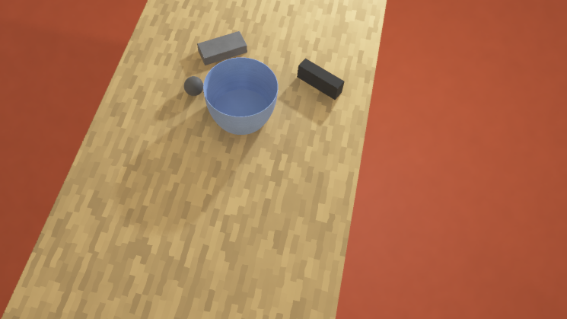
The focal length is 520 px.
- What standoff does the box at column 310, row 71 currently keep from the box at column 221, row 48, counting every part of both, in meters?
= 0.13
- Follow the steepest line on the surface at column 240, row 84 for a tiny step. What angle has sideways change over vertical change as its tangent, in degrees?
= 19
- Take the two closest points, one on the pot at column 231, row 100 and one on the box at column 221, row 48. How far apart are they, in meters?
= 0.08
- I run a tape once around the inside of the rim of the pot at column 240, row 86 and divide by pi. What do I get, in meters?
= 0.15
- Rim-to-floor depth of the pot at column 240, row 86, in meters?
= 0.09
